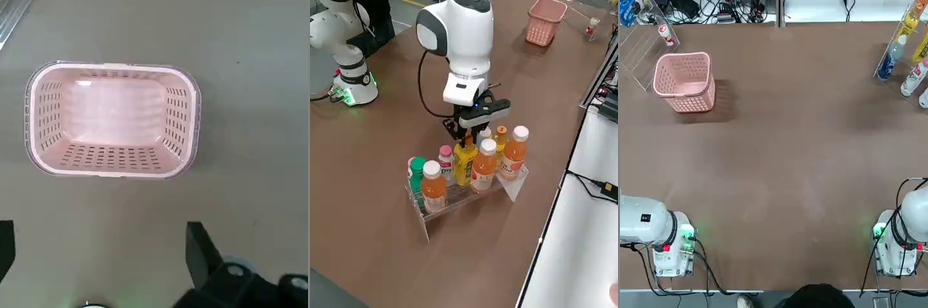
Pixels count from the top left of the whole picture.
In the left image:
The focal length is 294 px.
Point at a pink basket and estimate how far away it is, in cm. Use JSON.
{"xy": [113, 107], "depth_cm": 66.9}
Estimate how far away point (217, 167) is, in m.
0.703
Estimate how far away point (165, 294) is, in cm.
76.0
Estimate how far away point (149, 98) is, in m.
0.665
